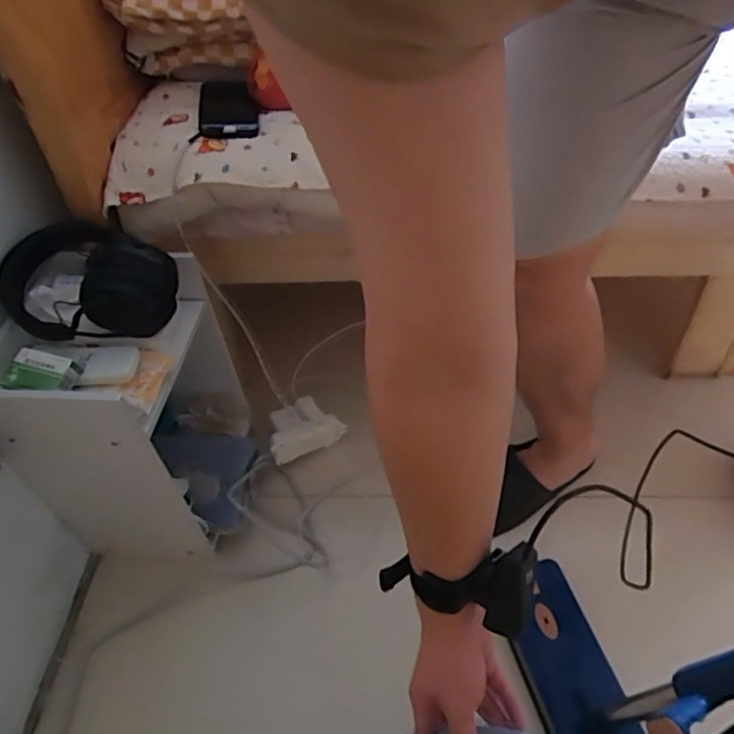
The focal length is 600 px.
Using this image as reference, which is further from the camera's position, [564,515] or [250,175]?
[564,515]

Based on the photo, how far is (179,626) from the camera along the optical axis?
0.889m

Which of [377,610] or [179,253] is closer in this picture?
[179,253]

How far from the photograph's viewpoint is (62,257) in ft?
2.652

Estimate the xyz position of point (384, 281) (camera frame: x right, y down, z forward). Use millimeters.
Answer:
(10, -48, 335)

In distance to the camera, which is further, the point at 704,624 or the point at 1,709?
the point at 704,624

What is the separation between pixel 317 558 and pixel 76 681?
352mm

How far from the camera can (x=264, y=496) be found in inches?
39.46

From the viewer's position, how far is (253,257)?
37.03 inches

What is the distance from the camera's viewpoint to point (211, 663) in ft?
2.875

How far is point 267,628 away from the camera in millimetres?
908

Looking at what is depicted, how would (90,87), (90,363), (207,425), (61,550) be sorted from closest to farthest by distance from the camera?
(90,363), (90,87), (61,550), (207,425)

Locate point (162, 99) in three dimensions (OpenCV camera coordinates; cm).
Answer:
(-31.4, -41.3, 91.5)

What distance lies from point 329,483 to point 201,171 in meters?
0.532

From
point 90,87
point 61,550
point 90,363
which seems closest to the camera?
point 90,363

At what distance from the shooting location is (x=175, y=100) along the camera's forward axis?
90.4 centimetres

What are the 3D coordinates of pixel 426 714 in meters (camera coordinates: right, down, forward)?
(0.054, 0.312, 0.555)

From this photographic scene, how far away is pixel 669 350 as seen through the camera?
1135mm

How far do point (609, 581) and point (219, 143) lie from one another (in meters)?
0.935

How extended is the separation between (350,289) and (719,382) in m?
0.735

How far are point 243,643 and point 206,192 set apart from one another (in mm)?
642

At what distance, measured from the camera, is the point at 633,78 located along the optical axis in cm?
47.9
